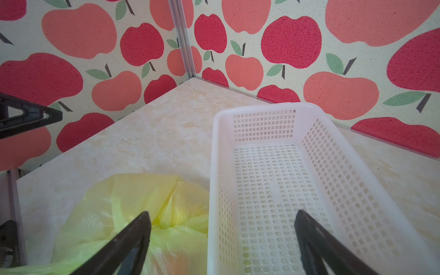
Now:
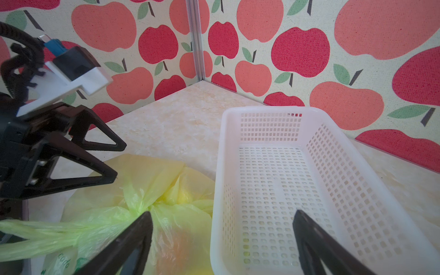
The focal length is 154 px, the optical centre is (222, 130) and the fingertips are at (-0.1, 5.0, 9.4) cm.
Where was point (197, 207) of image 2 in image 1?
[192, 228]
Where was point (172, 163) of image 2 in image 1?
[165, 178]
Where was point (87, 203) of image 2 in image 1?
[77, 236]
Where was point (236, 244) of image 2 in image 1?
[235, 254]
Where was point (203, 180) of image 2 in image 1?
[197, 194]
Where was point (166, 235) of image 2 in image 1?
[160, 267]
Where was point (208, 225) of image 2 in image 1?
[204, 246]
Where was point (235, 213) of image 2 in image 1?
[233, 221]
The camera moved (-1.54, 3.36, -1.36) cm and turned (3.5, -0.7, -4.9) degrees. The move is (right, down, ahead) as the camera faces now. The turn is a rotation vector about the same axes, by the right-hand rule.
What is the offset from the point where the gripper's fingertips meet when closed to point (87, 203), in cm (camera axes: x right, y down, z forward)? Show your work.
Same point in image 1: (77, 236)
Lens distortion: small
Without the rotation = (77, 236) rotated by (-3.5, 0.7, 4.9) degrees = (65, 236)
Disparity in y = 236 - 203 = 33 px
Pixels from centre = 236 - 130 = 106 px
Depth = (focal length * move down - pixels from centre * move ahead) / disparity = (154 * 3.36 - 106 * (-1.36)) / 33 = (517.44 - (-144.16)) / 33 = 661.6 / 33 = 20.0 cm
Right of the camera ~ -17.6 cm
Down from the camera ~ 8.8 cm
From the fingertips = (right, down, depth) - fingertips = (-17.6, 8.8, 20.0) - (-0.1, 5.0, 9.4) = (-17.5, 3.8, 10.6) cm
Between the fingers? no
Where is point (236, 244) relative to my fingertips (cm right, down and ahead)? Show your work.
Same point in image 1: (235, 254)
Lens distortion: small
Without the rotation = (235, 254) rotated by (-3.5, 0.7, 4.9) degrees = (226, 271)
Disparity in y = 271 - 244 = 27 px
Pixels from centre = 271 - 130 = 141 px
Depth = (focal length * move down - pixels from centre * move ahead) / disparity = (154 * 3.36 - 141 * (-1.36)) / 27 = (517.44 - (-191.76)) / 27 = 709.2 / 27 = 26.3 cm
Right of the camera ~ 2.4 cm
Down from the camera ~ 18.2 cm
From the fingertips = (right, down, depth) - fingertips = (2.4, 18.2, 26.3) - (-0.1, 5.0, 9.4) = (2.5, 13.2, 16.9) cm
Between the fingers? no
